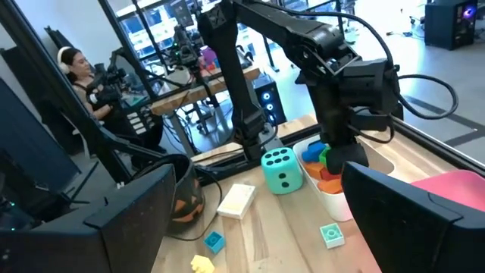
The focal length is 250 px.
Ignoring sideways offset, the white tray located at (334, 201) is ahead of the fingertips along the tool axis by 27.5cm.
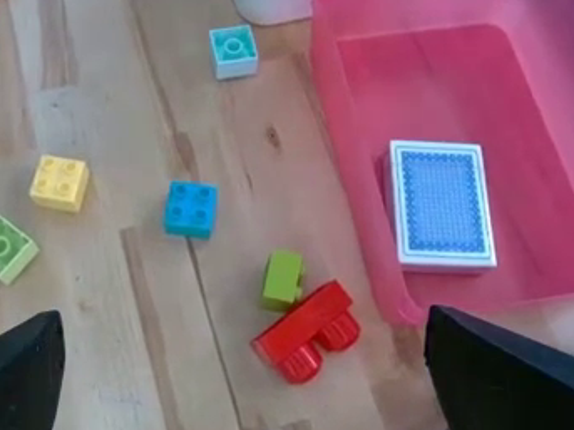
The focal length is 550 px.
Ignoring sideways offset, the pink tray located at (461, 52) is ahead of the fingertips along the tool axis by 36.8cm.
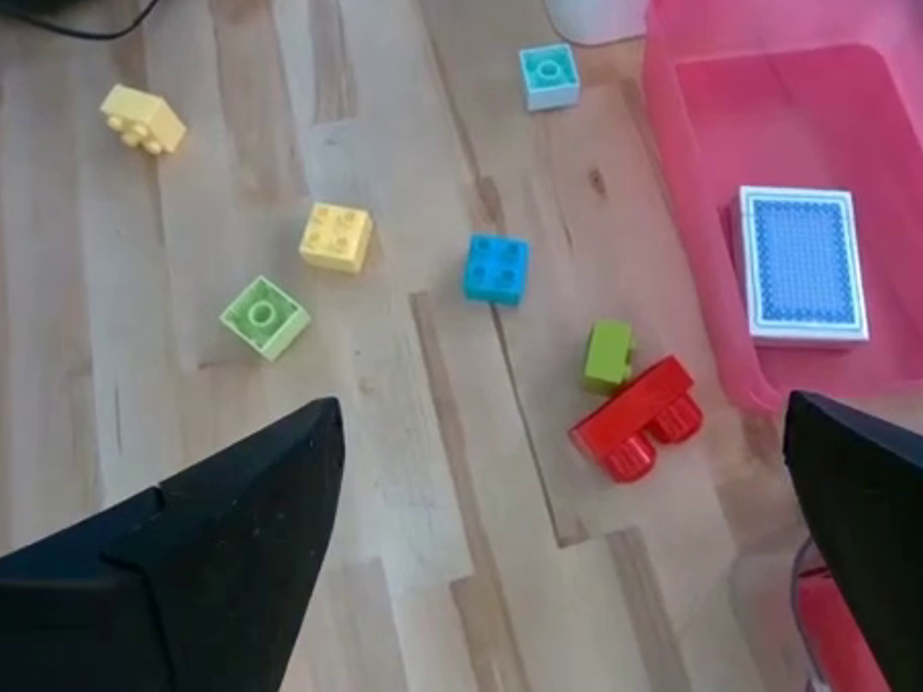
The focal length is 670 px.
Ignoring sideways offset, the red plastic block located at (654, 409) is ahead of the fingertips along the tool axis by 19.7cm.
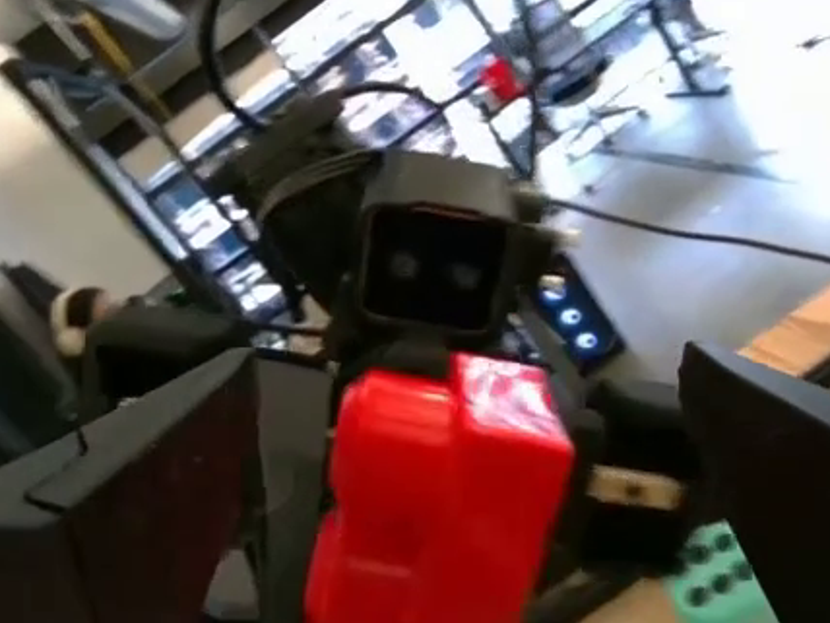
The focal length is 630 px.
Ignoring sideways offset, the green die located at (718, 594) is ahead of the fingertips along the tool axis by 24.2cm.
